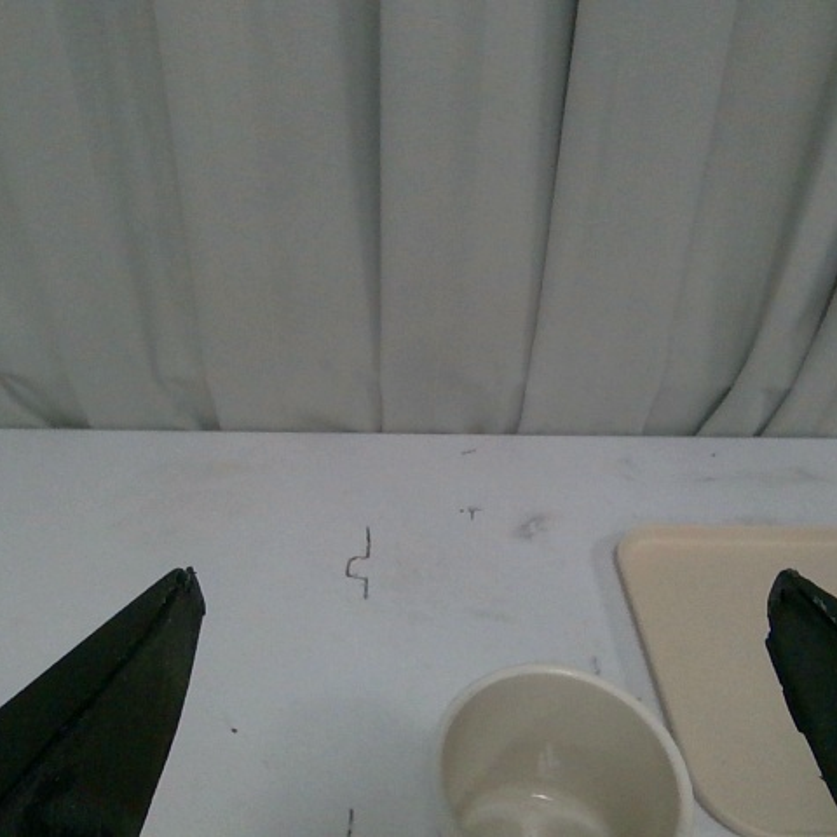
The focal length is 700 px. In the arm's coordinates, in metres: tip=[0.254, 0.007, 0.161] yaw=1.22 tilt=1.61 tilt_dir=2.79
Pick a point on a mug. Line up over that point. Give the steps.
Mug: at (562, 759)
Spot straight below the gripper: below the image
Offset right in the image ≈ 0.066 m
Offset up in the image ≈ 0.130 m
Image right, in the arm's axes = (cos(yaw), sin(yaw)) = (cos(1.22), sin(1.22)) = (0.344, 0.939)
Image up, in the arm's axes = (-sin(yaw), cos(yaw)) = (-0.939, 0.344)
Move = offset right * image right + offset up * image up = 0.066 * (0.344, 0.939) + 0.130 * (-0.939, 0.344) = (-0.099, 0.107) m
New position = tip + move = (0.254, 0.007) + (-0.099, 0.107) = (0.155, 0.114) m
Distance to move = sqrt((-0.099)^2 + 0.107^2) = 0.146 m
Lined up already (within 0.02 m)? 0.146 >= 0.02, so no
